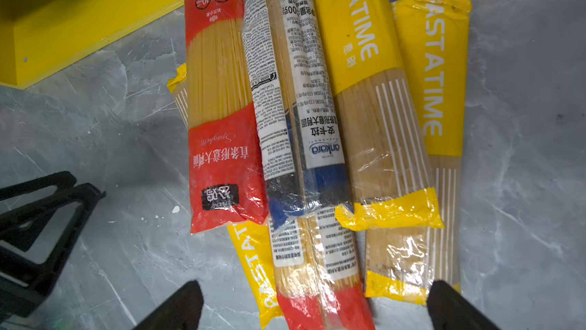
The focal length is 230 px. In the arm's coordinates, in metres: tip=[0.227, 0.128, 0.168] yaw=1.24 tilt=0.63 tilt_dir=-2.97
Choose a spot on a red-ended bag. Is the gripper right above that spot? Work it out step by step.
Red-ended bag: pixel (226, 180)
Going straight down, the gripper lands at: (356, 229)
Error right in the image ≈ -0.119 m
Error up in the image ≈ 0.042 m
Image right, in the arm's axes = (cos(yaw), sin(yaw)) = (cos(1.24), sin(1.24)) = (0.325, 0.946)
Image up, in the arm's axes = (-sin(yaw), cos(yaw)) = (-0.946, 0.325)
Move = error right * image right + error up * image up = -0.119 * (0.325, 0.946) + 0.042 * (-0.946, 0.325) = (-0.078, -0.099) m
New position = tip + move = (0.227, 0.128) + (-0.078, -0.099) = (0.149, 0.029) m
Distance to move = sqrt((-0.078)^2 + (-0.099)^2) = 0.126 m
Lined up (within 0.02 m)? 0.126 >= 0.02, so no
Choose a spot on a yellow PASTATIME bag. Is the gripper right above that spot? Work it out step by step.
Yellow PASTATIME bag: pixel (249, 235)
Going straight down, the gripper lands at: (356, 229)
Error right in the image ≈ -0.115 m
Error up in the image ≈ -0.014 m
Image right, in the arm's axes = (cos(yaw), sin(yaw)) = (cos(1.24), sin(1.24)) = (0.325, 0.946)
Image up, in the arm's axes = (-sin(yaw), cos(yaw)) = (-0.946, 0.325)
Move = error right * image right + error up * image up = -0.115 * (0.325, 0.946) + (-0.014) * (-0.946, 0.325) = (-0.024, -0.113) m
New position = tip + move = (0.227, 0.128) + (-0.024, -0.113) = (0.203, 0.015) m
Distance to move = sqrt((-0.024)^2 + (-0.113)^2) = 0.116 m
Lined up (within 0.02 m)? 0.116 >= 0.02, so no
